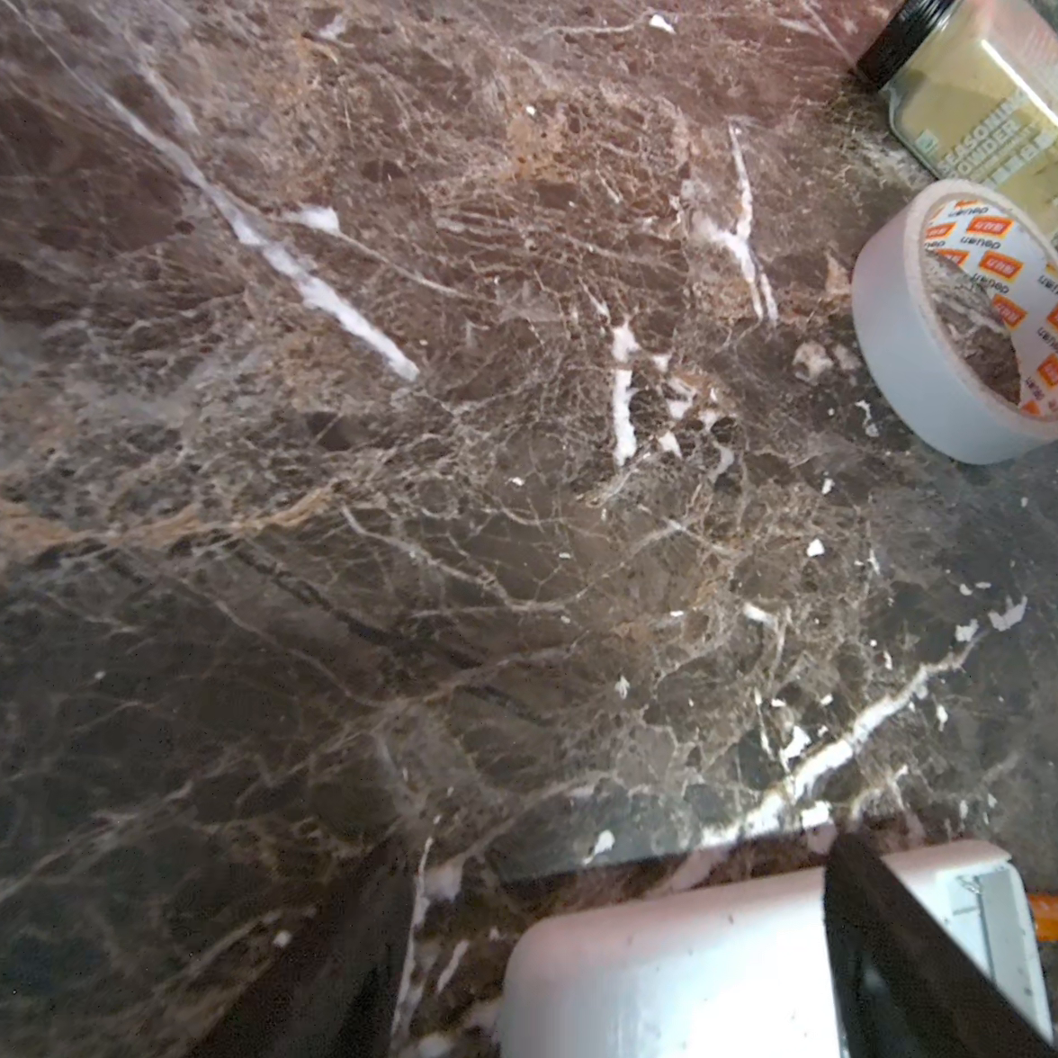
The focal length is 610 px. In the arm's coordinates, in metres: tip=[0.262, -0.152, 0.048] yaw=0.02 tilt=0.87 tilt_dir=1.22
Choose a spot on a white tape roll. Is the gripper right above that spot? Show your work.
White tape roll: at (959, 222)
Where the gripper would land: (537, 838)
Error right in the picture ≈ 0.149 m
Error up in the picture ≈ 0.185 m
Picture right, in the arm's axes = (cos(yaw), sin(yaw)) = (cos(0.02), sin(0.02)) = (1.000, 0.020)
Picture up, in the arm's axes = (-sin(yaw), cos(yaw)) = (-0.020, 1.000)
Move = error right × picture right + error up × picture up = 0.149 × (1.000, 0.020) + 0.185 × (-0.020, 1.000) = (0.145, 0.188) m
New position = tip + move = (0.262, -0.152) + (0.145, 0.188) = (0.407, 0.036) m
Distance to move = √(0.145² + 0.188²) = 0.237 m
Lined up (within 0.02 m)? 0.237 ≥ 0.02, so no
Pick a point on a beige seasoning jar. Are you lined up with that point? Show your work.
Beige seasoning jar: at (1007, 118)
Where the gripper would land: (537, 838)
Error right in the picture ≈ 0.158 m
Error up in the picture ≈ 0.217 m
Picture right, in the arm's axes = (cos(yaw), sin(yaw)) = (cos(0.02), sin(0.02)) = (1.000, 0.020)
Picture up, in the arm's axes = (-sin(yaw), cos(yaw)) = (-0.020, 1.000)
Move = error right × picture right + error up × picture up = 0.158 × (1.000, 0.020) + 0.217 × (-0.020, 1.000) = (0.154, 0.220) m
New position = tip + move = (0.262, -0.152) + (0.154, 0.220) = (0.416, 0.068) m
Distance to move = √(0.154² + 0.220²) = 0.269 m
Lined up (within 0.02 m)? 0.269 ≥ 0.02, so no
